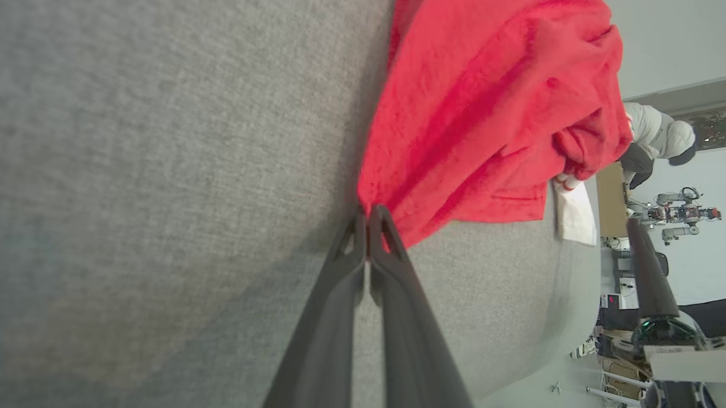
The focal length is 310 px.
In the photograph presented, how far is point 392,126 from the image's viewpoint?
122 millimetres

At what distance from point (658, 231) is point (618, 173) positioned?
167.2 centimetres

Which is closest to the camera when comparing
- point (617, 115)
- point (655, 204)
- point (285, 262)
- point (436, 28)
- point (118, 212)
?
point (118, 212)

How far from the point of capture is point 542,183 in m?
0.23

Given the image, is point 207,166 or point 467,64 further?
point 467,64

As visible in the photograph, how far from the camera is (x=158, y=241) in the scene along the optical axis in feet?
0.23

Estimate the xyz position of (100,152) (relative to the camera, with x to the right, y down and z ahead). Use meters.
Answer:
(-0.055, -0.011, 0.061)

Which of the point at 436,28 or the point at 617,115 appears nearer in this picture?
the point at 436,28

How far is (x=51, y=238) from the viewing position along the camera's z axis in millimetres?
57

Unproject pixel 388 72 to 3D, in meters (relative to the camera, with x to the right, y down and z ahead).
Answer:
(0.010, -0.052, 0.120)

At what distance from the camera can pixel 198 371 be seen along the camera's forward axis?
0.256 ft

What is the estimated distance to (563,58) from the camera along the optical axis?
171 millimetres

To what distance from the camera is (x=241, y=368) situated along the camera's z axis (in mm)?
86

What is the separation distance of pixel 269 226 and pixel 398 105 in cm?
7.1

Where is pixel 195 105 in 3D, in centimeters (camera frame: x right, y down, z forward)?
(-4.1, -2.4, 7.4)

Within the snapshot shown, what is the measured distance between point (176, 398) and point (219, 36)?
0.303 feet

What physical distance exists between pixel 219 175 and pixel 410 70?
88 mm

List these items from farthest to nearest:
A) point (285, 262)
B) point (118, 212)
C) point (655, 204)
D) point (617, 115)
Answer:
point (655, 204) → point (617, 115) → point (285, 262) → point (118, 212)

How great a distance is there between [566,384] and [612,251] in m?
2.60

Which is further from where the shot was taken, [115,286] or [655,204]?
[655,204]

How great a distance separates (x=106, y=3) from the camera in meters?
0.06

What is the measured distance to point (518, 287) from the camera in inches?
8.87

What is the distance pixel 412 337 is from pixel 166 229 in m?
0.06
